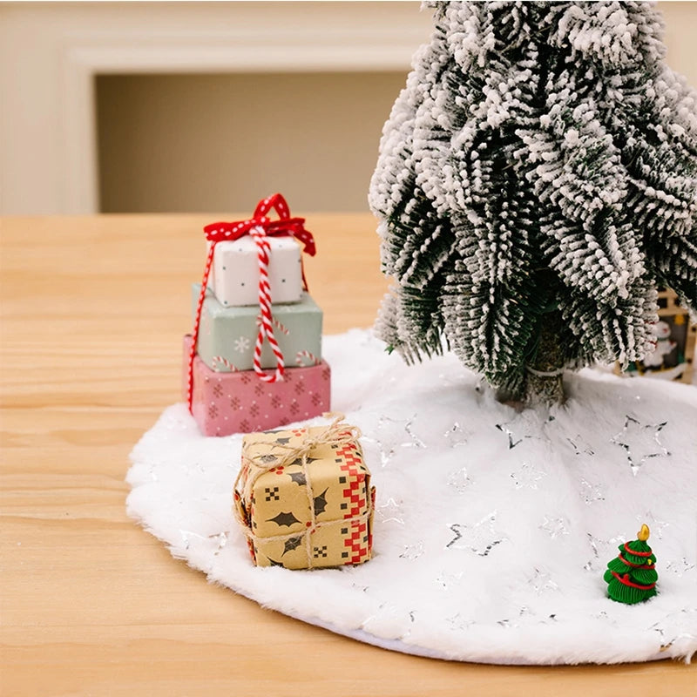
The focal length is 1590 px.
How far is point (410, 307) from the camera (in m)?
0.69
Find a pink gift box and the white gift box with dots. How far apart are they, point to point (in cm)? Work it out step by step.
Pink gift box: at (254, 396), depth ≈ 75.0 cm
White gift box with dots: at (246, 271), depth ≈ 74.5 cm
Difference in the image plane ≈ 5.9 cm
Depth difference = 75.0 − 74.5 = 0.5 cm
Distance = √(difference in the image plane² + depth difference²) = √(5.9² + 0.5²) = 5.9 cm
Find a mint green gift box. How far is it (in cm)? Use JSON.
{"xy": [244, 332], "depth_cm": 74.4}
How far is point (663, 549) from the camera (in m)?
0.65
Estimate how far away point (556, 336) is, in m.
0.69
